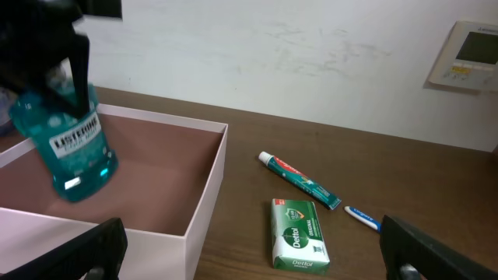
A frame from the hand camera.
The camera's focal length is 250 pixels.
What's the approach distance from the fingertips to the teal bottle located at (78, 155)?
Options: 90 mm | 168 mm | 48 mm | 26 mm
168 mm
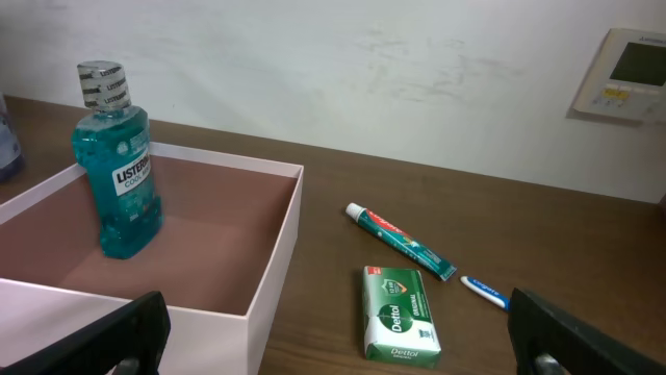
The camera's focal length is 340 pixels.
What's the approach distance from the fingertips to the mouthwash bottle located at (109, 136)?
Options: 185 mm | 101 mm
185 mm
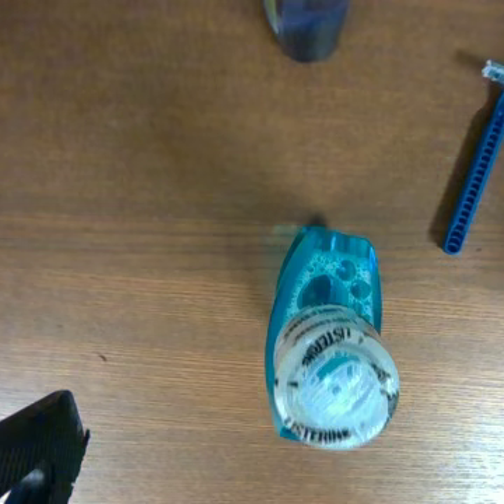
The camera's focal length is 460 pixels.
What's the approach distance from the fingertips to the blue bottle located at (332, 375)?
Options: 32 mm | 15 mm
15 mm
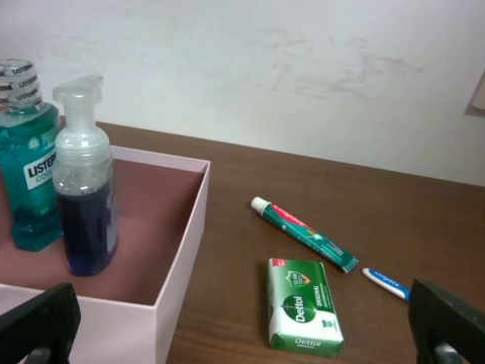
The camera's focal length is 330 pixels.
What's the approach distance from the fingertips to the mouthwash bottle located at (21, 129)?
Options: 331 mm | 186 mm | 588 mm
186 mm
